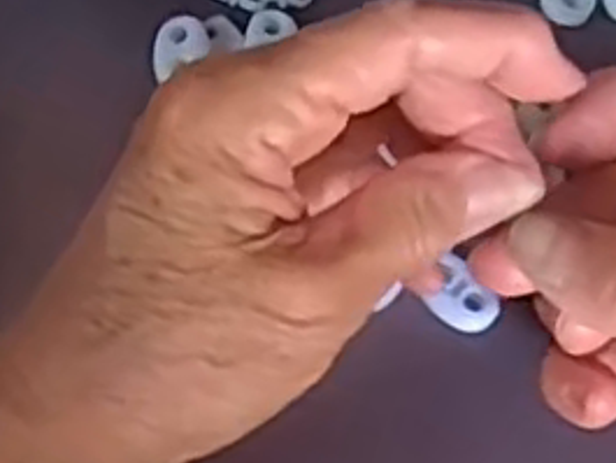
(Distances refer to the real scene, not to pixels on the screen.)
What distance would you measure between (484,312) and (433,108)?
7.4cm

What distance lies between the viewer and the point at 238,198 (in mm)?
257

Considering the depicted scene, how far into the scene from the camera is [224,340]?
25.6cm

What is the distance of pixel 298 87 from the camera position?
259 mm

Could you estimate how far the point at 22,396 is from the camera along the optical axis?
0.255m

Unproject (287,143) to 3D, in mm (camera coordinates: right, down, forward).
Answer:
(-4, -17, 259)

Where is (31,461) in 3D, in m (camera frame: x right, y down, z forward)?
(-0.055, 0.046, 0.257)

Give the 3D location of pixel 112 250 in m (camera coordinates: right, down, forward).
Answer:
(-0.038, 0.004, 0.256)

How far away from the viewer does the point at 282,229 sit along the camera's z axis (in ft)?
0.869

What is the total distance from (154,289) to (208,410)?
2.7 cm

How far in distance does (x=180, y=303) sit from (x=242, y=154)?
31mm

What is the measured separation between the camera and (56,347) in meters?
0.256

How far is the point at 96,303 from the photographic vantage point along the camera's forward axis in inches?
10.07

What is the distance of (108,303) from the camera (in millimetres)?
255

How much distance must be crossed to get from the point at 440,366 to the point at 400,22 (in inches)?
4.16

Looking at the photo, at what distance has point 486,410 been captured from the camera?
1.094 ft
